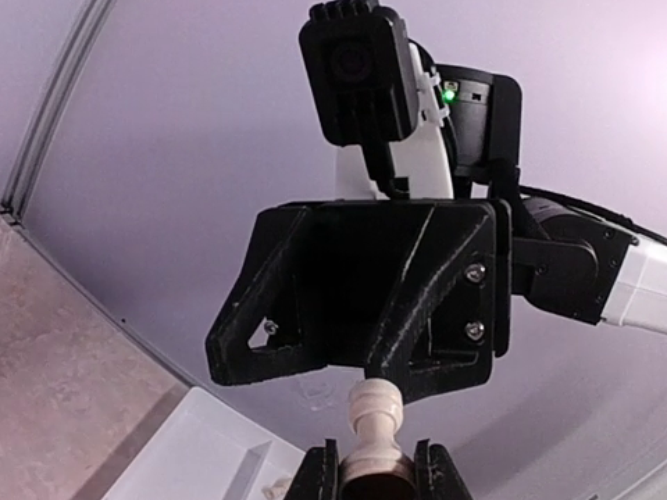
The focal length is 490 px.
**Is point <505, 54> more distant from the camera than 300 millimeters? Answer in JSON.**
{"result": true}

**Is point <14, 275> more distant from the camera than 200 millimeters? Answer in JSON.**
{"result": true}

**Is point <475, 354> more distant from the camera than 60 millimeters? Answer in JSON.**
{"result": true}

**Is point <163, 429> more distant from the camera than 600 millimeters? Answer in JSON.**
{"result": false}

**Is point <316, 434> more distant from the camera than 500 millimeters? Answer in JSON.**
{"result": true}

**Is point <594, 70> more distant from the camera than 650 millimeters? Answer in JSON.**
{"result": false}

